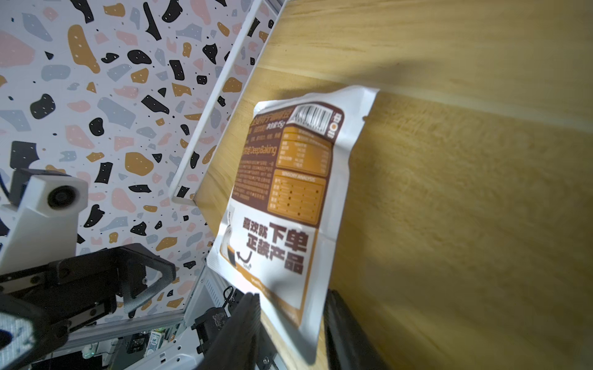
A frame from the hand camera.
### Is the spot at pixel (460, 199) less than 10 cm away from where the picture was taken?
Yes

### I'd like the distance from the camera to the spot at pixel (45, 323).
About 16.2 cm

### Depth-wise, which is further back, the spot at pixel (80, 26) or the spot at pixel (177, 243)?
The spot at pixel (177, 243)

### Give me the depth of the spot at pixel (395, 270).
About 8.5 cm

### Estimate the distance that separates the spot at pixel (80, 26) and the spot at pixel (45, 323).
About 50.2 cm

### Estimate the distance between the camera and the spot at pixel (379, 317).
About 8.4 cm

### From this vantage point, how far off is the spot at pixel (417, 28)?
About 10.3 cm

